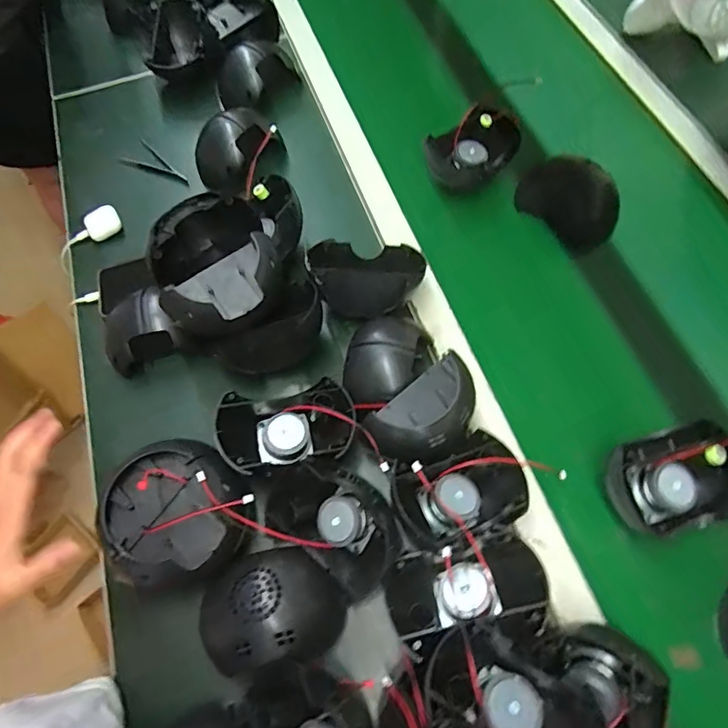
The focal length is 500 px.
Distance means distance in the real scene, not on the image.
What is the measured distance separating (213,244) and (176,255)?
0.044 metres

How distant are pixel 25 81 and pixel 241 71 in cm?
37.3

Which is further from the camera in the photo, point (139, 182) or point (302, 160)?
point (302, 160)

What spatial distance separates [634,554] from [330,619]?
0.330 meters

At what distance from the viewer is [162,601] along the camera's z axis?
480 millimetres

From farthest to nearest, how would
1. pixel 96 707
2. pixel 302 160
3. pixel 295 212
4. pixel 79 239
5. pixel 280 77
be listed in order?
pixel 302 160
pixel 280 77
pixel 79 239
pixel 295 212
pixel 96 707

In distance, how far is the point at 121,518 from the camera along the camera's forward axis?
0.446 metres

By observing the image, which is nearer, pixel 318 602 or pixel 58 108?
pixel 318 602

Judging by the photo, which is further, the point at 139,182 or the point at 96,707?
the point at 139,182

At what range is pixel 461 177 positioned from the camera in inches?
26.77

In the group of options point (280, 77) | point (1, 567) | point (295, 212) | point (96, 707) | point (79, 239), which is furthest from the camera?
point (280, 77)

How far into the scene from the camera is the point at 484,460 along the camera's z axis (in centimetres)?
47.0

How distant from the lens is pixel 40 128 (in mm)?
908

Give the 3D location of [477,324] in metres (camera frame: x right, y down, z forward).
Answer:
(0.176, -0.061, 0.782)

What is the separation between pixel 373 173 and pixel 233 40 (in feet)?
1.911

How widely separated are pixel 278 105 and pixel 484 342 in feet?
1.609

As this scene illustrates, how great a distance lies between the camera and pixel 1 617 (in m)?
1.103

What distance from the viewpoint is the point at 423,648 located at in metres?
0.397

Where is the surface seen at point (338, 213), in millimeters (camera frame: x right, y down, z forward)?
(-49, -292, 978)

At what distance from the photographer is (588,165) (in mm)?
619

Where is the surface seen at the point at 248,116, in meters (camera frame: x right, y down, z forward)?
(-0.157, -0.338, 0.687)

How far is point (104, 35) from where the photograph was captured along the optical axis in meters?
0.810

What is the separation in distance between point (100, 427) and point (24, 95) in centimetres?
64.5
